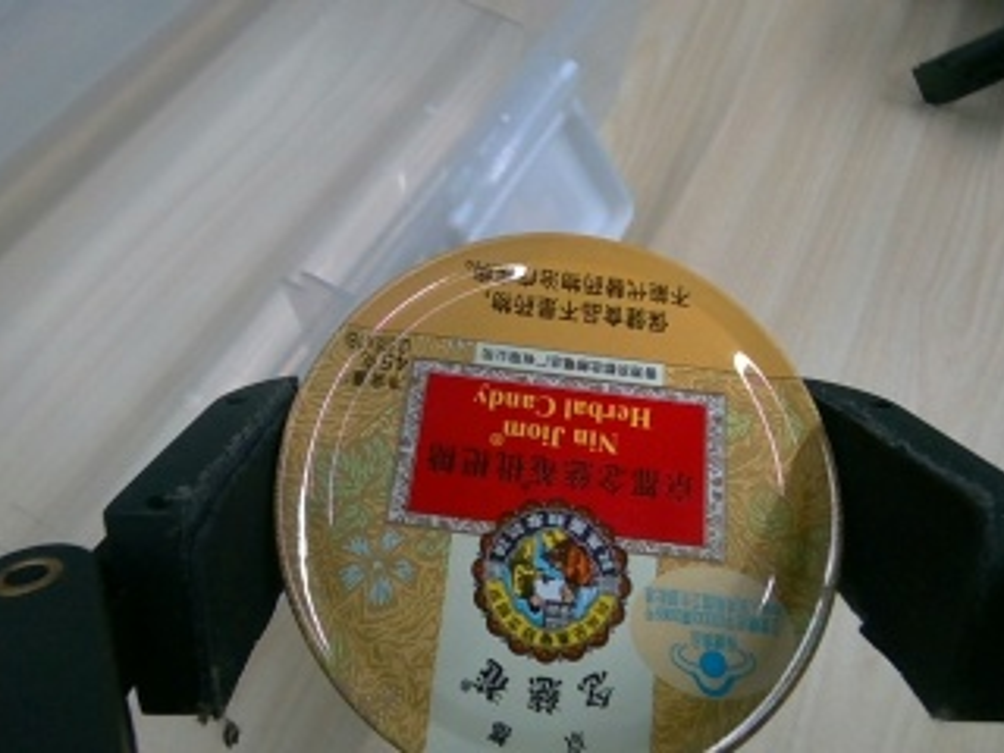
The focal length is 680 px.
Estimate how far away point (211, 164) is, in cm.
28.9
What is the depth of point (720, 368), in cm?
8.3
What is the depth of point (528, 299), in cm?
8.4
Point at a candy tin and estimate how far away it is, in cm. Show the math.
Position in the image: (556, 494)
Endpoints: (280, 494), (833, 494)
Size in the image = 833 - 280 = 553 px
Physical size ≈ 6.4 cm
Depth = focal length · physical size / size in the image = 680 · 6.4 / 553 = 7.9 cm
